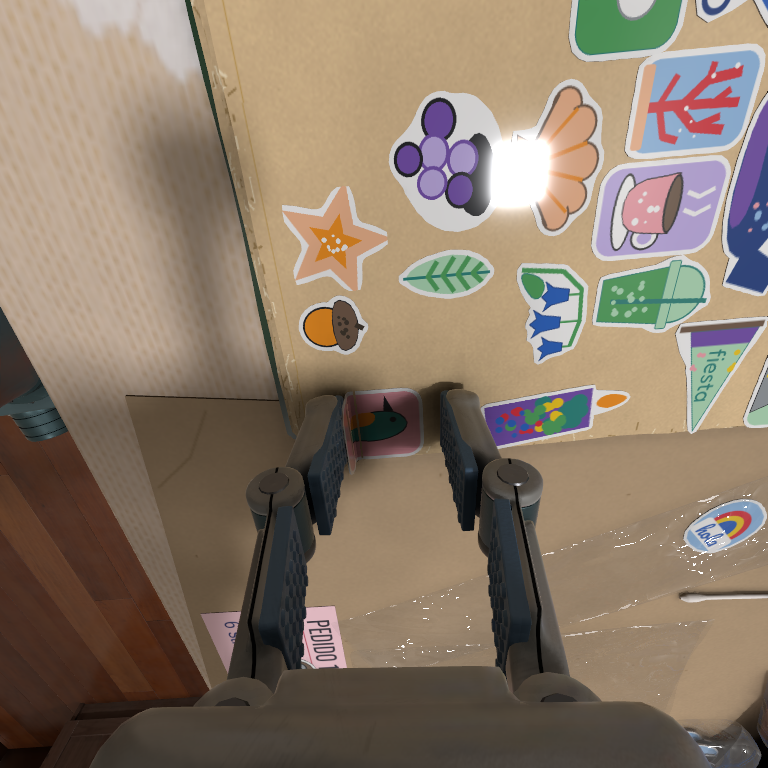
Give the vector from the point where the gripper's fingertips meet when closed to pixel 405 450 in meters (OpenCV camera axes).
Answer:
(0.006, 0.007, 0.025)

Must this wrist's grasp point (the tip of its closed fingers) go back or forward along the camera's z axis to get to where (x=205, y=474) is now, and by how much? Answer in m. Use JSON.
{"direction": "forward", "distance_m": 0.038}

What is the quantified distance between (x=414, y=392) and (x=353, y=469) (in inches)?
1.54

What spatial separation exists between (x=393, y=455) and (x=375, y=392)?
31 millimetres

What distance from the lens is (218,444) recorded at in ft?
0.542

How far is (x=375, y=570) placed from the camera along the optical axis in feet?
0.669

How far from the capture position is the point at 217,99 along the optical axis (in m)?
0.108

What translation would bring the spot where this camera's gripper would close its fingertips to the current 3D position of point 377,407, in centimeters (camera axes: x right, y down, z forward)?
(-0.6, -1.1, 1.5)

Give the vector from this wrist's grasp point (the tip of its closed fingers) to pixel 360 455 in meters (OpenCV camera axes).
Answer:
(-0.013, 0.009, 0.026)

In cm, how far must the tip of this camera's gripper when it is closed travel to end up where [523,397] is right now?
5.5

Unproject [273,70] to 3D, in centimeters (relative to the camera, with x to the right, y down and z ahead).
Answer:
(-2.9, -8.4, 10.3)

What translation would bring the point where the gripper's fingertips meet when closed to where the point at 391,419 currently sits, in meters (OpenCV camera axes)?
(0.000, -0.006, 0.018)

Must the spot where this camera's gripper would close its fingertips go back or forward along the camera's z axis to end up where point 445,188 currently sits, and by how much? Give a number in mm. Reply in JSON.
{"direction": "back", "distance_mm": 19}

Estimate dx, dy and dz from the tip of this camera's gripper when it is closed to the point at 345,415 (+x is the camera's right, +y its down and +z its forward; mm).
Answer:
(-17, -9, 6)

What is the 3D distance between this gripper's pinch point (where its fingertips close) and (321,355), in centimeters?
4.1

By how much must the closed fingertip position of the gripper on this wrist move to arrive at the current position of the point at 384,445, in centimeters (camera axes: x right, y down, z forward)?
(-0.3, 0.5, 2.3)

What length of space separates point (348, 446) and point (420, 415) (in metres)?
0.031

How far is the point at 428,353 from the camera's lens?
0.461 ft

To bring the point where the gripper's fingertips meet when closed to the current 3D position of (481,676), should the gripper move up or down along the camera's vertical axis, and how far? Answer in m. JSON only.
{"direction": "down", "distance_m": 0.020}

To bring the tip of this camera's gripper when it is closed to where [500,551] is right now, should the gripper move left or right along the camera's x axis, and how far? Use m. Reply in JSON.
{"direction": "right", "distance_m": 0.021}
